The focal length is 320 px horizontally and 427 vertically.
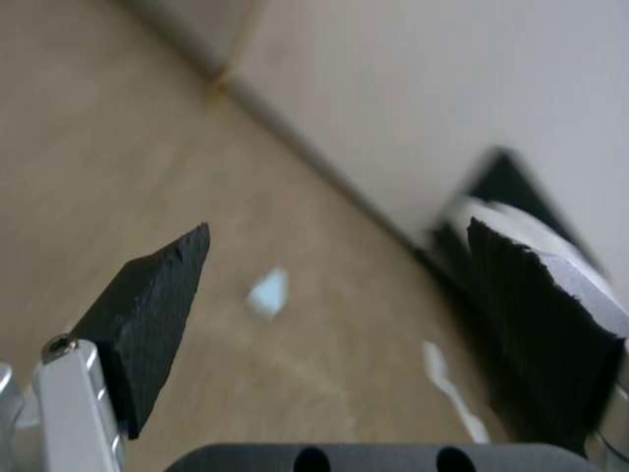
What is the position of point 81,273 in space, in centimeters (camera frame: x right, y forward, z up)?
(-41.9, 57.1, -5.0)

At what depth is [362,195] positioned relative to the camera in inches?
86.45

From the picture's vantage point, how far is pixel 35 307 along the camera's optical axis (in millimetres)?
490

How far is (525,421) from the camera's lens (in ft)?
4.876

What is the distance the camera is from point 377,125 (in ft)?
6.665

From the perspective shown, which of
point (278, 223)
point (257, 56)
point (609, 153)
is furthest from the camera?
point (609, 153)

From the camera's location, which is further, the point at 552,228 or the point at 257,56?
the point at 552,228

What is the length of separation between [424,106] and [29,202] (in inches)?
76.92

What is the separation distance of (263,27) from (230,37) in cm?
18.6

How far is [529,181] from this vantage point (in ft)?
7.147

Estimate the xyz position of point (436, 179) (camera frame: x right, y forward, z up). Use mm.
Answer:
(840, 2203, 290)

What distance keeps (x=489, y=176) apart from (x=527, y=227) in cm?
35.1

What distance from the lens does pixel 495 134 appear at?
210.5 cm

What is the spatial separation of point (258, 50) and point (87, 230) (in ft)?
4.688

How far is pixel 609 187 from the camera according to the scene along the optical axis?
2308 mm

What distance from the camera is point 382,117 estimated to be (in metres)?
2.013

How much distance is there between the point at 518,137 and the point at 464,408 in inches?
58.94

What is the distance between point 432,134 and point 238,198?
1.476 m

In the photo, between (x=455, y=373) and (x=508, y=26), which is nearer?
(x=455, y=373)

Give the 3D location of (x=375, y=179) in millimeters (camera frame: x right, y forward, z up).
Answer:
(407, 2161, 287)

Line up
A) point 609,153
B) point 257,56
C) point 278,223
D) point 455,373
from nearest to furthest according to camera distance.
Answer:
point 278,223
point 455,373
point 257,56
point 609,153

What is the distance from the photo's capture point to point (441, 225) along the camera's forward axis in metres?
2.336

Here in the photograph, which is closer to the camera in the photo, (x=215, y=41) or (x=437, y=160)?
(x=215, y=41)
